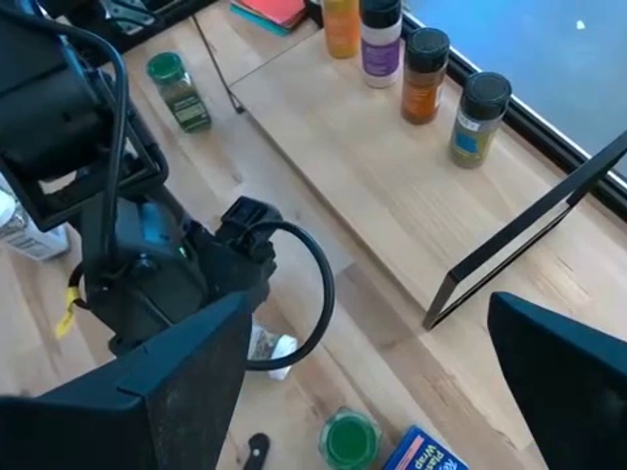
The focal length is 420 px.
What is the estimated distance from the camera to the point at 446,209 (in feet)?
1.500

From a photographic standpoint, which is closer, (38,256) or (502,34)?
(38,256)

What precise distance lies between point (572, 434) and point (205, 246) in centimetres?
30.1

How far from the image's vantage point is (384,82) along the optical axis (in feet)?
1.737

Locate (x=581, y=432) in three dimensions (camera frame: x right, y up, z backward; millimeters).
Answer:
(47, -34, -71)

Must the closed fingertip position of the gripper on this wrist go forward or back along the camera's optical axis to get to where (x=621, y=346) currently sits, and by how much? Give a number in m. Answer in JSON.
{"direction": "back", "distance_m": 0.038}

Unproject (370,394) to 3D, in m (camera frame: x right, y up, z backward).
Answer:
(0.059, -0.165, -0.432)

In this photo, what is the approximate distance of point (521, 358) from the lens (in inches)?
3.48

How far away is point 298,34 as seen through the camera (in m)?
0.665

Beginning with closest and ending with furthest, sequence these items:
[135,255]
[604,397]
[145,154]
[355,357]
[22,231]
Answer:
[604,397]
[135,255]
[145,154]
[355,357]
[22,231]

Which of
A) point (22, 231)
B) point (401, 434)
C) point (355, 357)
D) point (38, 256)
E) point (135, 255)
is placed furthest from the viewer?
point (38, 256)

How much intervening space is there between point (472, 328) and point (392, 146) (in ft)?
0.738

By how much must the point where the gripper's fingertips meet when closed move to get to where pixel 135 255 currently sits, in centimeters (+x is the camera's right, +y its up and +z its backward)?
(-11.2, 0.8, -12.5)

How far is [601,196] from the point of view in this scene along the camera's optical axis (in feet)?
1.573

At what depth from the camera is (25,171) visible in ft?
0.834

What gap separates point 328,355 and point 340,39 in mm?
391

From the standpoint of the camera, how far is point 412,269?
43.4 cm

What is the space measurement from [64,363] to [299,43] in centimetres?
50.2

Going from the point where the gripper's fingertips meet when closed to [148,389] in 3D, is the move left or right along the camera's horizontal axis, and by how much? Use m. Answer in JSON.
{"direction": "left", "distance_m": 0.039}

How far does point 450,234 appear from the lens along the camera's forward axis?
444 mm

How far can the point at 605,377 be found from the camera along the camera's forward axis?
0.065 m

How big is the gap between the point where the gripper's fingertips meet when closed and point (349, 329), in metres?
0.365

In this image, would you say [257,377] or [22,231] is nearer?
[257,377]

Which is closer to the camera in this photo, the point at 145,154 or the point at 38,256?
the point at 145,154

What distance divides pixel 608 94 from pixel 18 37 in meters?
1.745

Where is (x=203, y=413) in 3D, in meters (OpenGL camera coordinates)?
(-0.020, -0.033, -0.078)

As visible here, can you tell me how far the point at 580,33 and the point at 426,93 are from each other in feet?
5.141
